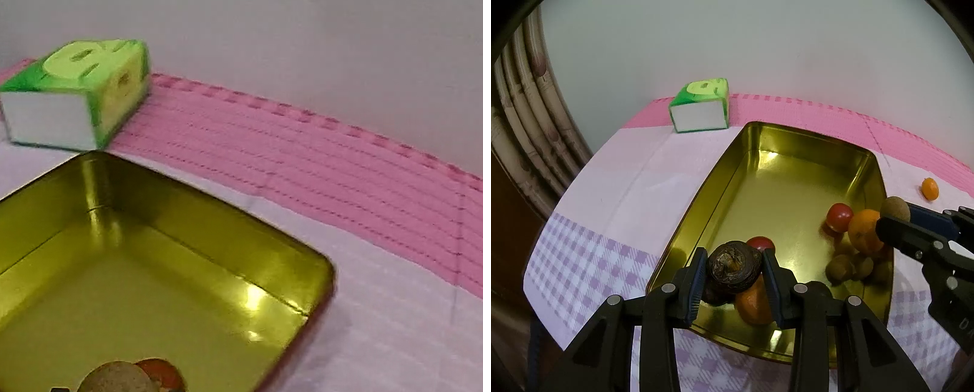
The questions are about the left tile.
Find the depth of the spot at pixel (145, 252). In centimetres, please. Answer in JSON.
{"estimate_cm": 26.8}
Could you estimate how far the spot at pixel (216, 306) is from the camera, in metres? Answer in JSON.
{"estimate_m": 0.239}
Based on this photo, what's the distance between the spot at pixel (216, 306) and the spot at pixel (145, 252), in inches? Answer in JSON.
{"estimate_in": 2.4}
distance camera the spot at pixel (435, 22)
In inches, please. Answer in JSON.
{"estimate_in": 13.4}
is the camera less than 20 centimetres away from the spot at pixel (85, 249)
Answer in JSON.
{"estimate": false}
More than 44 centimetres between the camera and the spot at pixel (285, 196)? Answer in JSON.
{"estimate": false}
